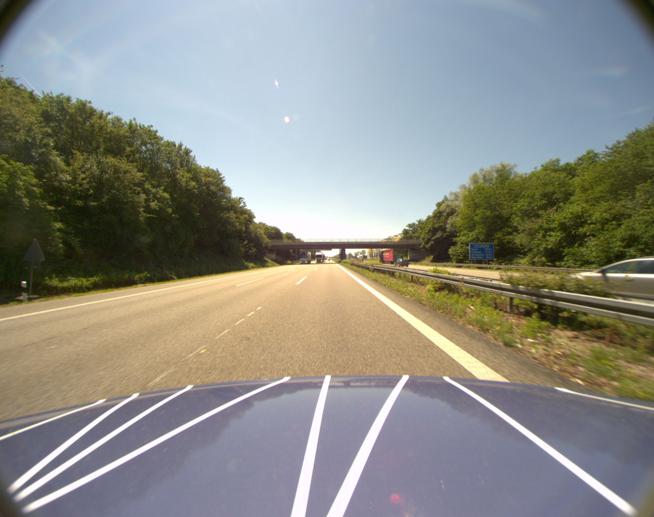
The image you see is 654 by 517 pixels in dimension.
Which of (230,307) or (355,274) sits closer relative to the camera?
(230,307)

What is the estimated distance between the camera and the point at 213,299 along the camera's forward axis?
33.9ft

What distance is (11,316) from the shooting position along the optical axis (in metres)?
7.85

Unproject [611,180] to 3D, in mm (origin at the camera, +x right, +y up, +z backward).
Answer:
(29693, 8396, -24062)

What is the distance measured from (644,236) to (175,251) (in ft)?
144

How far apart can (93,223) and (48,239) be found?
18.0 feet

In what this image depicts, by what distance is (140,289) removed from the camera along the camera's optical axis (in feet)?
47.6

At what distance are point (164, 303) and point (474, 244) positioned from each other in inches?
1669

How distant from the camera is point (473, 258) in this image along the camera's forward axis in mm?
38031

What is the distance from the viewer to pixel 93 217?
18.0 meters

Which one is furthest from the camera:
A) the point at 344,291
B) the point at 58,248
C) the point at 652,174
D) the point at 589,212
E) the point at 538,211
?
the point at 538,211

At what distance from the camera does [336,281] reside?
51.8 ft

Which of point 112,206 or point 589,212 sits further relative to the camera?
point 589,212

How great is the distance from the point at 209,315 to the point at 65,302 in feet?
29.2

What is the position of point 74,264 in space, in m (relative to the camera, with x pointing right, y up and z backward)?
(-17.67, -0.27, -15.95)

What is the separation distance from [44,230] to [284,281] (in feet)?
46.7

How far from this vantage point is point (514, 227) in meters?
37.6

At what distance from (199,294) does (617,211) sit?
36.7 m

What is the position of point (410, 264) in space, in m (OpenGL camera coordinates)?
(14.04, -0.62, -39.01)

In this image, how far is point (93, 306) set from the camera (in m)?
9.20

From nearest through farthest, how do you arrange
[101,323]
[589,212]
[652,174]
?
[101,323]
[652,174]
[589,212]

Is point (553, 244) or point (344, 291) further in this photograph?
point (553, 244)

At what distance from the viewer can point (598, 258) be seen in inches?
845
